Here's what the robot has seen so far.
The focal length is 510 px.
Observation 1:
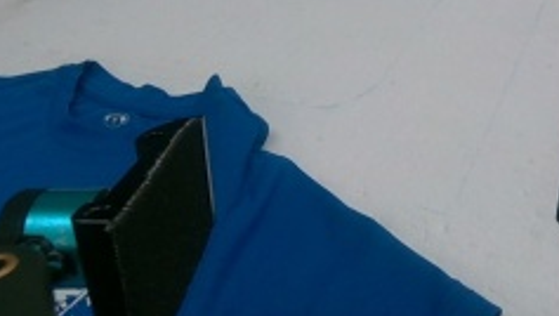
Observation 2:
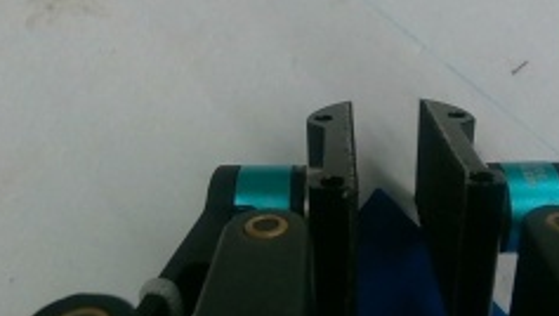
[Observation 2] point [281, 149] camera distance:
11.7 cm
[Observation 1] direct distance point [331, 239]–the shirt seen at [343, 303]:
3.1 cm
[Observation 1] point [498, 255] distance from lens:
19.4 cm
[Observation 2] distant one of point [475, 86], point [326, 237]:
Point [475, 86]
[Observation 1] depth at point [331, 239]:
21.5 cm
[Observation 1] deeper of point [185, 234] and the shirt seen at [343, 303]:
The shirt seen at [343, 303]
